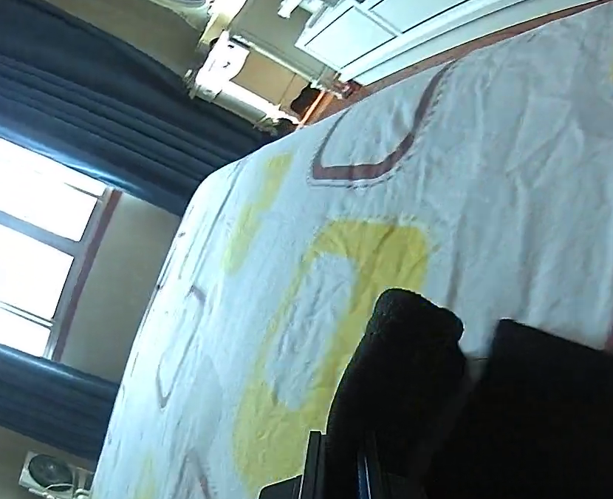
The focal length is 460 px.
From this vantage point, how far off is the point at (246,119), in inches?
about 123.6 inches
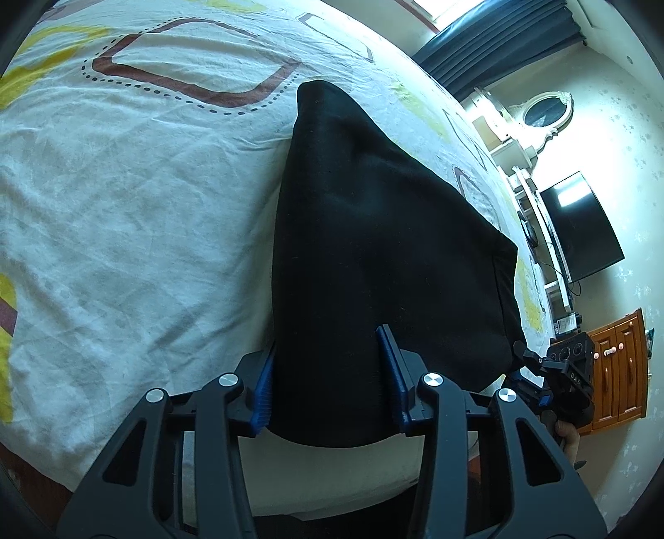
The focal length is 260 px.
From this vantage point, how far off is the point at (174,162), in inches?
about 5.1 inches
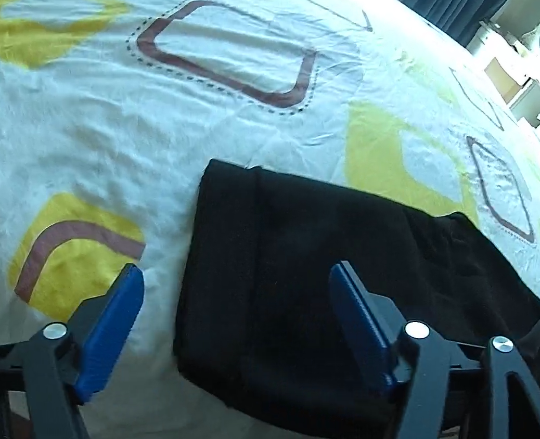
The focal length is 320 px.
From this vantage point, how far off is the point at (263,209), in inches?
about 8.6 inches
